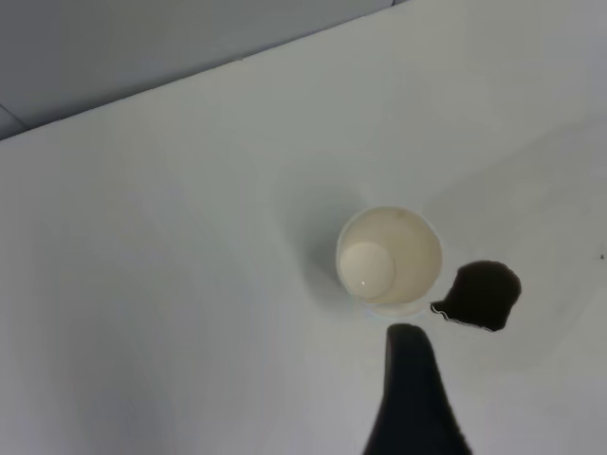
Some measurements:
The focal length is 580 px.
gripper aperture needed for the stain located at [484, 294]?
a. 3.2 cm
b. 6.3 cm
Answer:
b. 6.3 cm
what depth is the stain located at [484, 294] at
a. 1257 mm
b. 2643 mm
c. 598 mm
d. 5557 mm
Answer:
c. 598 mm
